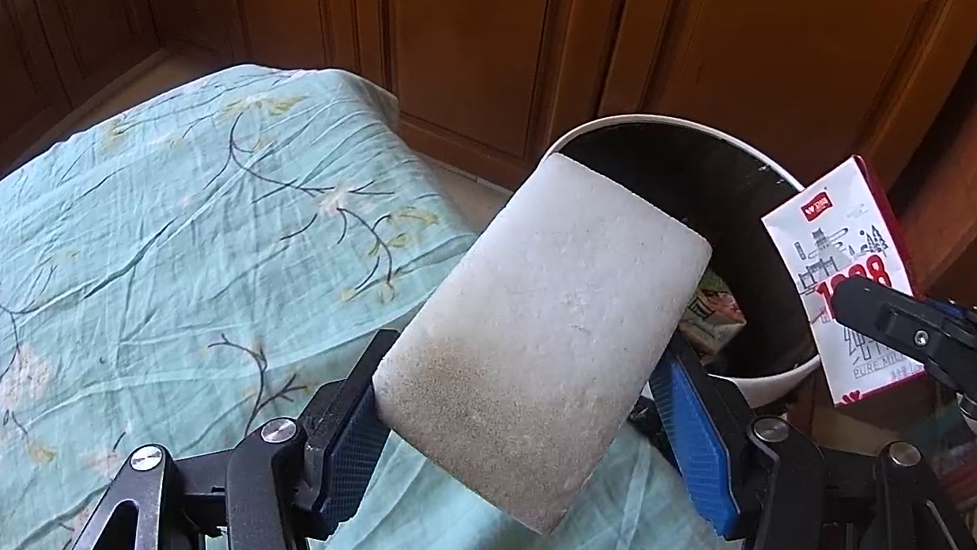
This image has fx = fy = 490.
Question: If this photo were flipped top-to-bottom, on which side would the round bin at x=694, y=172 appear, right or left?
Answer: right

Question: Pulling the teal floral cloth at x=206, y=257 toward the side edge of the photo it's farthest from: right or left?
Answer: right

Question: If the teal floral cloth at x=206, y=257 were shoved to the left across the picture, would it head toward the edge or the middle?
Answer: the edge

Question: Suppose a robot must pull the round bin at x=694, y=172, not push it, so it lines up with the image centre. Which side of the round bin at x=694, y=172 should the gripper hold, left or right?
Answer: left

